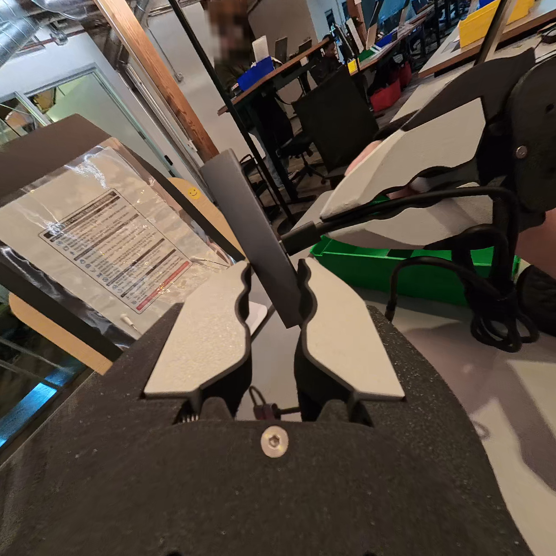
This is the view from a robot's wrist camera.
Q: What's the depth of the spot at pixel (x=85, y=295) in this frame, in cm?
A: 35.7
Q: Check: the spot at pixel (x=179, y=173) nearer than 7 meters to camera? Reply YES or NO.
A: YES
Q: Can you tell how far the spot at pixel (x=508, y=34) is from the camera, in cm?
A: 115.0
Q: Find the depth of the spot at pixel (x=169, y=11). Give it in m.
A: 4.035
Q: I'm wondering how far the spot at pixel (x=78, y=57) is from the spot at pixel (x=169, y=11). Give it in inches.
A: 90.9
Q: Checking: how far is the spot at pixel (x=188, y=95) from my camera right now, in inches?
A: 173.0
